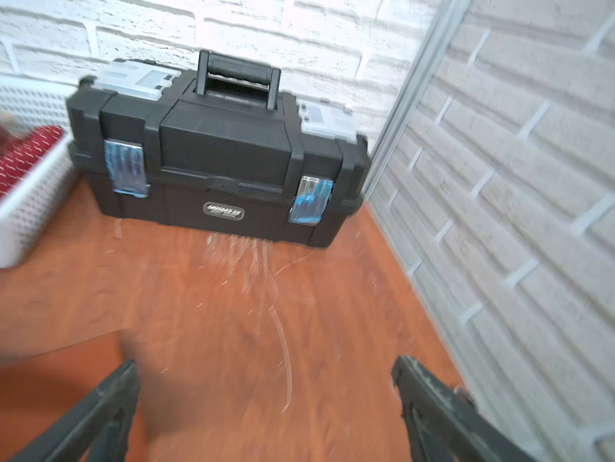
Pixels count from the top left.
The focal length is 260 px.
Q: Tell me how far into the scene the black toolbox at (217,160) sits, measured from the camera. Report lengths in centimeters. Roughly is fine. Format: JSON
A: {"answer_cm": 32}
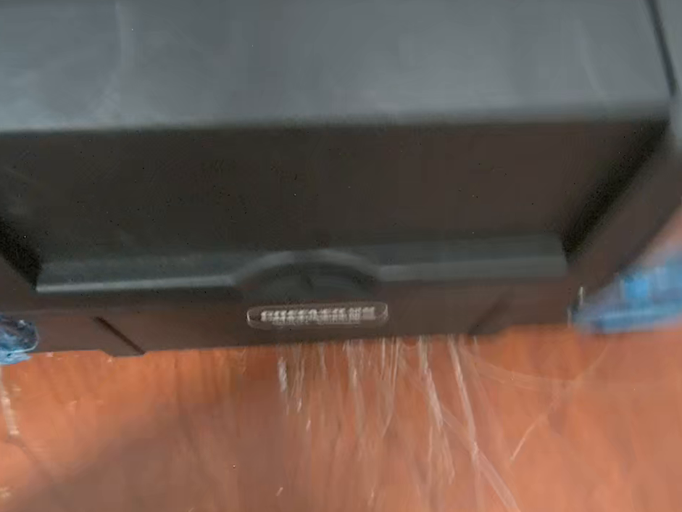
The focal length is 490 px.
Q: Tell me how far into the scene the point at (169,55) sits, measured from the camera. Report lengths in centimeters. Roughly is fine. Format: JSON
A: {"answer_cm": 11}
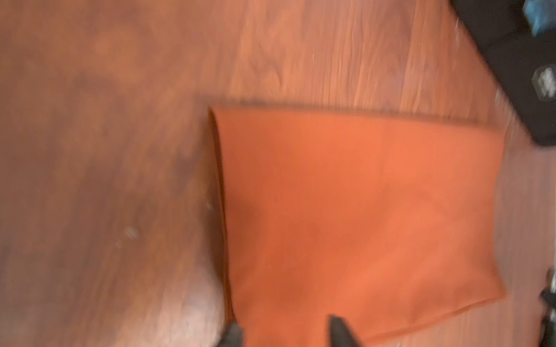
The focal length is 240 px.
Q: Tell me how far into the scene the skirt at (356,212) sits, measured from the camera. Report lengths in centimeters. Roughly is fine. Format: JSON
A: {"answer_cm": 21}
